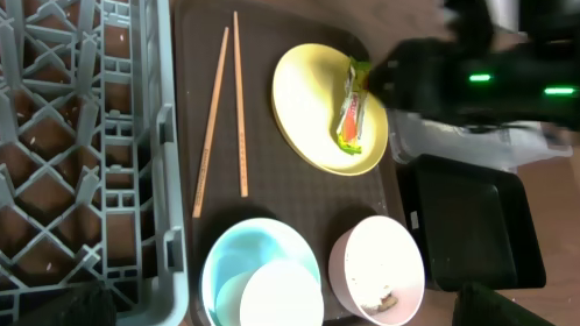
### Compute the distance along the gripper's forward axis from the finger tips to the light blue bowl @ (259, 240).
About 23.5 centimetres, forward only.

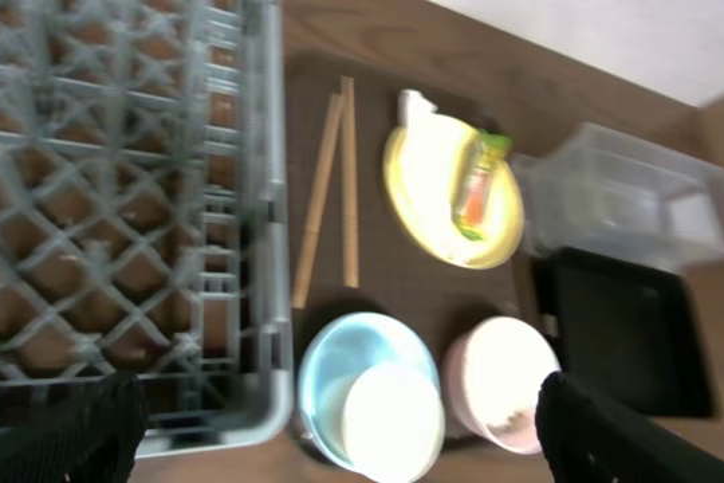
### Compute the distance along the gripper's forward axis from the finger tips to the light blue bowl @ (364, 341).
About 23.0 centimetres, forward only.

